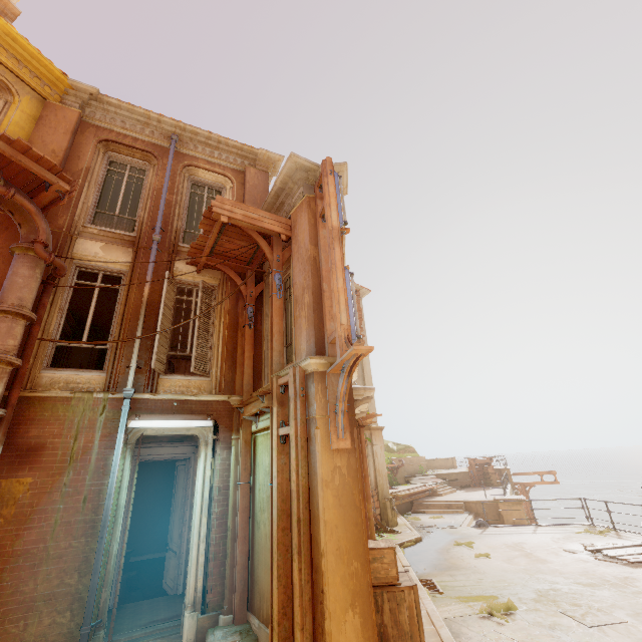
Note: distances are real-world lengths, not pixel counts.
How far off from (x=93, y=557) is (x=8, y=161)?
772 cm

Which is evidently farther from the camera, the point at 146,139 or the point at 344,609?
the point at 146,139

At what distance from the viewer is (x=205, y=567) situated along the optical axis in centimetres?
694

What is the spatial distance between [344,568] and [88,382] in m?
6.31

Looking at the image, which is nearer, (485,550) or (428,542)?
(485,550)

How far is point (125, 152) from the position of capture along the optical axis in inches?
375

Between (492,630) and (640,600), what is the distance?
3706 millimetres

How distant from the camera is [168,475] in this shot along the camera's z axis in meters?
13.2

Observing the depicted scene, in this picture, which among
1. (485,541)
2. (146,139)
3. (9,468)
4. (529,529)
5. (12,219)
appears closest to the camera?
(9,468)

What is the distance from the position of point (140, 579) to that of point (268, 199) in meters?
14.8

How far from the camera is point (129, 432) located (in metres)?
6.85

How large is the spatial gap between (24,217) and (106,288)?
12.4ft

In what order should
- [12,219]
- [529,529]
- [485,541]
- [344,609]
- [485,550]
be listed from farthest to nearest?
[529,529], [485,541], [485,550], [12,219], [344,609]

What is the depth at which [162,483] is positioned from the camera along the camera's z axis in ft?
42.9

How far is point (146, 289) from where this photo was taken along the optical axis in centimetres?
784

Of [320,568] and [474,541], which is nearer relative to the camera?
[320,568]

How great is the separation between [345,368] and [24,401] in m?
6.22

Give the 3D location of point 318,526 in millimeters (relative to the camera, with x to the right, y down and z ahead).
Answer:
(-35, 2896, 4531)

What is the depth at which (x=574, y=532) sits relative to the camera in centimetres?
1275

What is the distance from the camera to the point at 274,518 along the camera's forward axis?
16.6ft

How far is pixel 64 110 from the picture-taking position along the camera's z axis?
8.76 meters

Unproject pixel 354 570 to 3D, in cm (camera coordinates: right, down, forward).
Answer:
(46, 339, 436)

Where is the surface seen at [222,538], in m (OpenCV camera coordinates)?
(-2.04, 4.48, 6.62)
